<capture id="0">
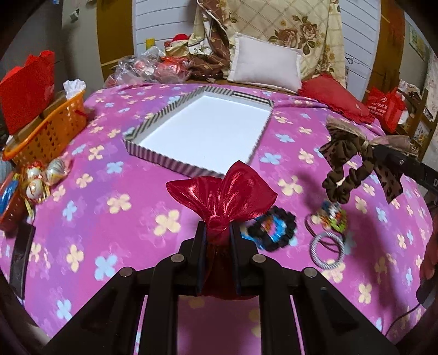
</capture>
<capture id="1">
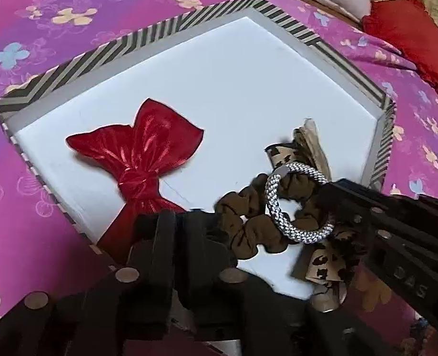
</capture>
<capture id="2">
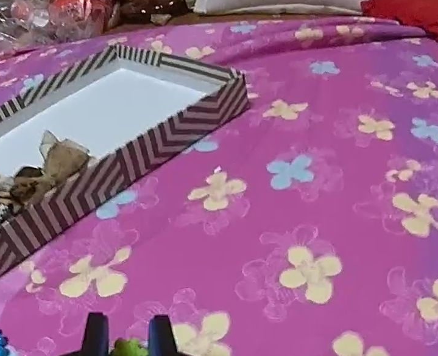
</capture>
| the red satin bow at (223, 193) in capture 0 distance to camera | 0.12 meters |
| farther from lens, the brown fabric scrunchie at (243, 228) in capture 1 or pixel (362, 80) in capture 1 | pixel (362, 80) in capture 1 |
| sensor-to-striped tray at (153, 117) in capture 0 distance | 0.32 meters |
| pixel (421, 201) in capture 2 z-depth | 0.24 meters |
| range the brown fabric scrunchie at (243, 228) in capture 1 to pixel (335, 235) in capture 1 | 0.06 meters |
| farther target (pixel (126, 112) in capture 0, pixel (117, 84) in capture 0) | pixel (117, 84) in capture 0 |
